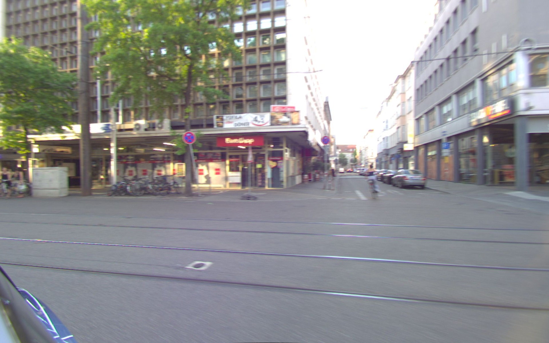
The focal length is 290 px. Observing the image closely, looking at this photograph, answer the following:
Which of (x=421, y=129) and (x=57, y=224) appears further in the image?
(x=421, y=129)

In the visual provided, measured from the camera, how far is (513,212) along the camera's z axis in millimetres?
9370

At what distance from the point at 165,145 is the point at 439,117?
83.4 feet

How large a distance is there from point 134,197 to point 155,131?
19.6 ft

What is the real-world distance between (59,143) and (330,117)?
162ft

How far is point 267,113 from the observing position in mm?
16604

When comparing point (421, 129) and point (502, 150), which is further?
point (421, 129)

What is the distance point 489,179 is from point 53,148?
30.0 metres

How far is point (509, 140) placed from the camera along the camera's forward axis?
21.6m

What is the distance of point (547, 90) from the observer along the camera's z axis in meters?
14.5

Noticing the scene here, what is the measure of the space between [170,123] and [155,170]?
3688mm

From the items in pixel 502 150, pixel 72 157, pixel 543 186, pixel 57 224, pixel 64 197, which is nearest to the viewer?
pixel 57 224

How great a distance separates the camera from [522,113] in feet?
48.1

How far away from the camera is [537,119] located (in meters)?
14.9

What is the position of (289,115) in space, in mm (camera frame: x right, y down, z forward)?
(1107, -3040, 16364)

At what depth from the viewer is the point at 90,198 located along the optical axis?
1555 centimetres

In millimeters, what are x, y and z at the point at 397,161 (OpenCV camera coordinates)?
(21136, -1464, 47213)

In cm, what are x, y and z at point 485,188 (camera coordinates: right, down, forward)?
(1346, 108, 1783)

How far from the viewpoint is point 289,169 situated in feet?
65.6

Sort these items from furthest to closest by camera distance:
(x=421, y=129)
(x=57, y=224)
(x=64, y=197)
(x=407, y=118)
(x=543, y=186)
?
1. (x=407, y=118)
2. (x=421, y=129)
3. (x=543, y=186)
4. (x=64, y=197)
5. (x=57, y=224)

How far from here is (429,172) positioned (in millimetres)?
31226

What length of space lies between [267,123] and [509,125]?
51.3 ft

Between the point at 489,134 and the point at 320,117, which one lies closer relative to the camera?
the point at 489,134
